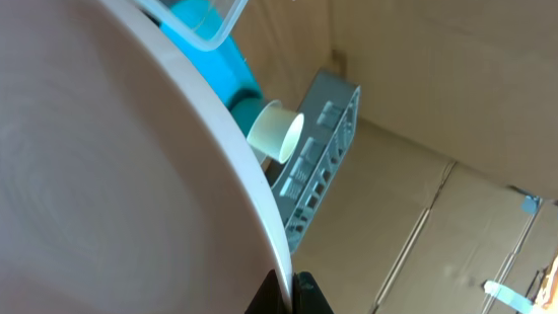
Point <431, 302> sits 1070mm from the camera.
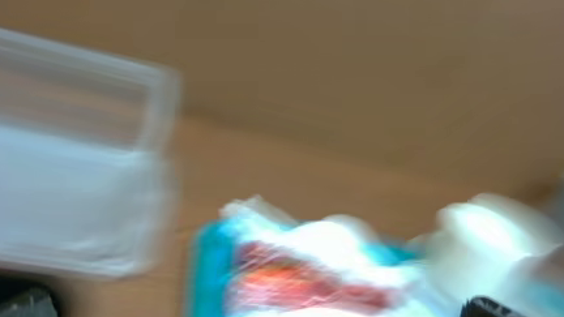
Point <355, 269> sits 370mm from the camera.
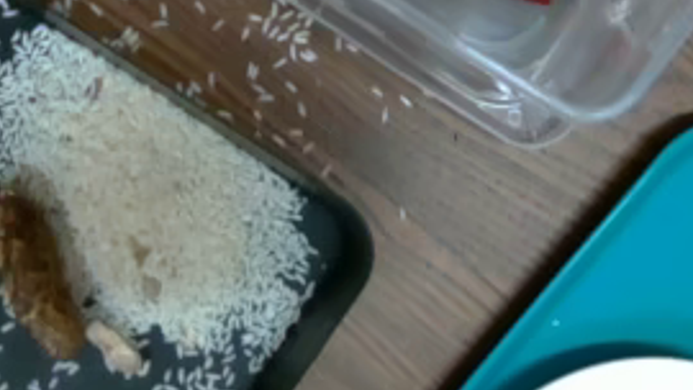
Point <483, 165> sits 369mm from the camera.
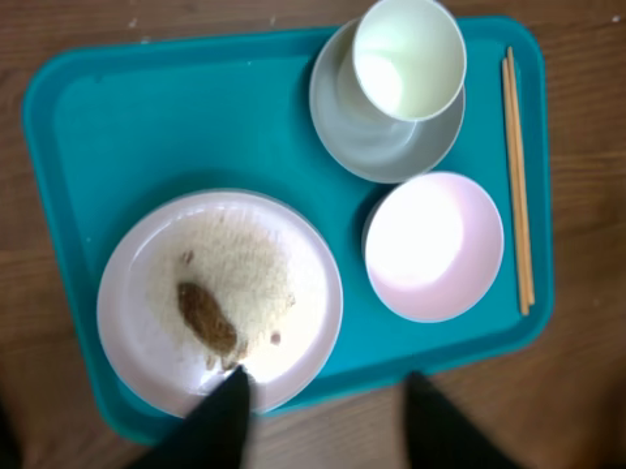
Point <128, 269> sits 326mm from the camera.
